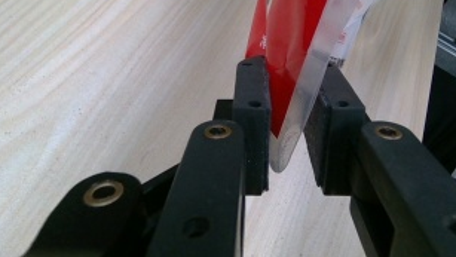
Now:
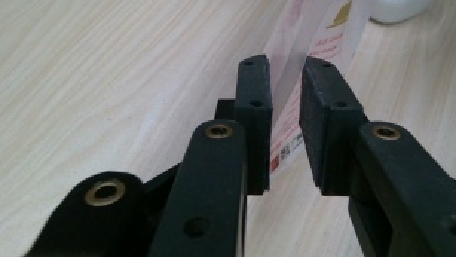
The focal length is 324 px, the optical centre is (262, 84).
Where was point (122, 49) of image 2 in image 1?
[27, 45]
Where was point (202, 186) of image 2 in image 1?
on the gripper
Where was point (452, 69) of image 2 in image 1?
[384, 81]
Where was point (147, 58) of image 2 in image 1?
[60, 57]
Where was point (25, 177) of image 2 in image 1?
out of view
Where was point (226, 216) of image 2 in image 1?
on the gripper
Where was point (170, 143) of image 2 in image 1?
[84, 161]
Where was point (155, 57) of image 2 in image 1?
[69, 56]
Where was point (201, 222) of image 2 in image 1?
on the gripper
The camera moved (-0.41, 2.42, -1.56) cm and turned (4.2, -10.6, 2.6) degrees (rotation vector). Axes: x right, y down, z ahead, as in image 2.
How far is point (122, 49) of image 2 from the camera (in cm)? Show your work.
Same point in image 1: (27, 45)
Lens distortion: small
With the camera's turn undone = (27, 45) rotated by (-4.2, 10.6, -2.6) degrees = (108, 80)
Parallax in y = 80 - 49 = 31 px
Pixels from centre = 80 - 84 = -4 px
Depth = (focal length * move down - pixels from centre * move ahead) / parallax = (324 * 2.42 - (-4) * (-1.56)) / 31 = (784.08 - 6.24) / 31 = 777.84 / 31 = 25.1 cm
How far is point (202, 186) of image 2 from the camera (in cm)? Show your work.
Same point in image 1: it moves with the camera, so can't triangulate
Depth ~ 6.0 cm
